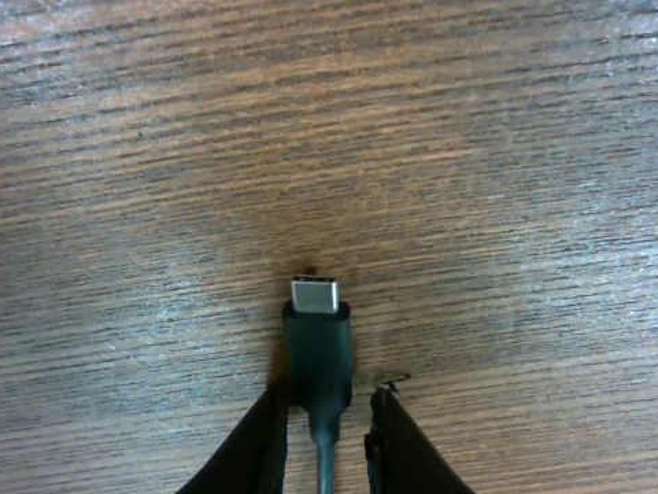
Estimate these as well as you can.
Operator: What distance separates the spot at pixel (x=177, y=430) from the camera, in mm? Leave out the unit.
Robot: 98
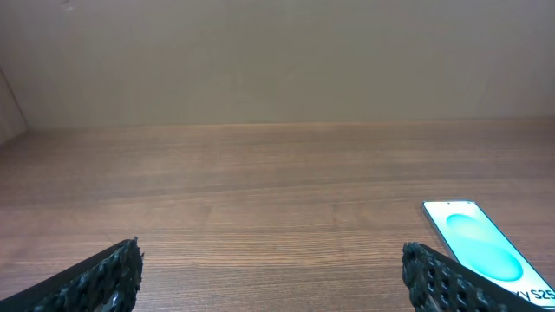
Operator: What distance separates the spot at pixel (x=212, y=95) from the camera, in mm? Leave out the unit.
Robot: 604
